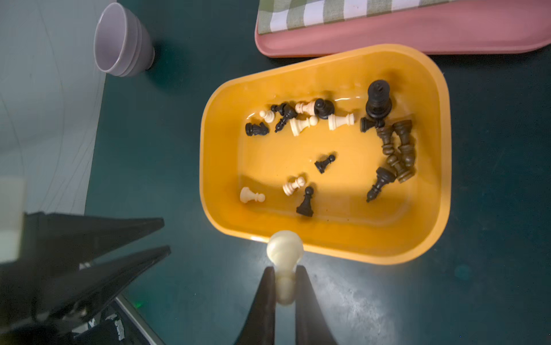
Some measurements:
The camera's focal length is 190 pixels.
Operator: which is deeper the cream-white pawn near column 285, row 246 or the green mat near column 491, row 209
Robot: Probably the green mat.
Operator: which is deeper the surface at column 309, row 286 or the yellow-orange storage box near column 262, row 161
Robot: Probably the yellow-orange storage box near column 262, row 161.
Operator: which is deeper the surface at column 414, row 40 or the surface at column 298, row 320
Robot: Probably the surface at column 414, row 40.
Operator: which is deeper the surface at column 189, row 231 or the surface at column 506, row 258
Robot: Probably the surface at column 189, row 231.
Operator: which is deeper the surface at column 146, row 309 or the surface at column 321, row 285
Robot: Probably the surface at column 146, row 309.
